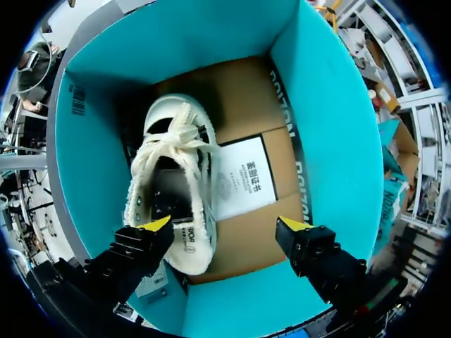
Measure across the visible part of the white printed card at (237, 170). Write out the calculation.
True size: about 11.1 cm
Edges: (231, 143), (248, 211)
Apparent size = sqrt((248 - 231)^2 + (211 - 143)^2) = 70 px
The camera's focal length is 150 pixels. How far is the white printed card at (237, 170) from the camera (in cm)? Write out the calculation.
Distance = focal length * true size / apparent size = 150 * 11.1 / 70 = 23.8 cm
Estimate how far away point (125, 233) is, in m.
0.07
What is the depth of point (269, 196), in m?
0.23
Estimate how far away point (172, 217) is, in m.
0.15
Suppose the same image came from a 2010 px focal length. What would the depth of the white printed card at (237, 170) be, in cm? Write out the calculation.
Distance = focal length * true size / apparent size = 2010 * 11.1 / 70 = 318.7 cm
